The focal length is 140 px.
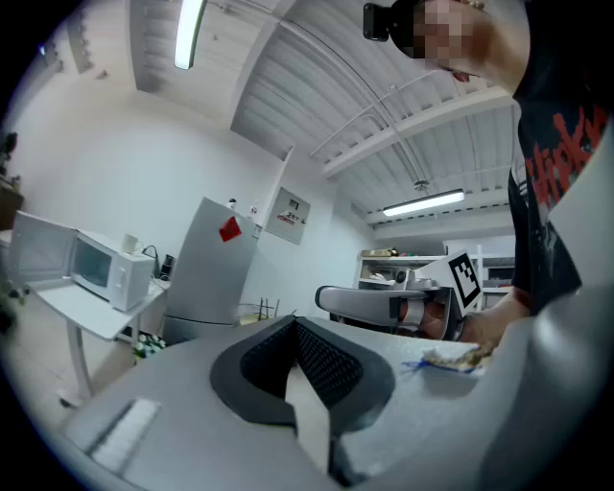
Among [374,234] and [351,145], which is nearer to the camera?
[351,145]

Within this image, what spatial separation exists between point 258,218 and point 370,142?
5.176 ft

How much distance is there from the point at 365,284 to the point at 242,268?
2311mm

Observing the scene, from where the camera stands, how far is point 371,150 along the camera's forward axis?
1391mm

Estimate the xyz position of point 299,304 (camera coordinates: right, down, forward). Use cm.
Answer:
(-12.0, 75.6, 170.3)

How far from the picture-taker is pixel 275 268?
5.058 ft

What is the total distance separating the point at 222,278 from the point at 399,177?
2.505 metres

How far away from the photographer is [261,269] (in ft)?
4.747

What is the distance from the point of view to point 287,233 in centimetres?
164.5

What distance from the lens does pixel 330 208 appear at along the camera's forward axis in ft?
6.816

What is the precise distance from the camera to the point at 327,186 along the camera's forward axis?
2.077m

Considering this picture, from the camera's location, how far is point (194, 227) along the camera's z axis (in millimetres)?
790

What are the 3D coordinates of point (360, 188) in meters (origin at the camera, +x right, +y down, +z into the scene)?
(0.889, -0.967, 2.374)

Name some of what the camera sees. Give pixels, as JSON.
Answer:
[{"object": "microwave", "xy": [105, 270]}]

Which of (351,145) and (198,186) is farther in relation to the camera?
(351,145)

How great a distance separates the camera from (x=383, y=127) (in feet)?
4.043

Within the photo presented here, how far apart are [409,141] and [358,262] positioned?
6.987 feet

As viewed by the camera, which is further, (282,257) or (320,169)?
(320,169)
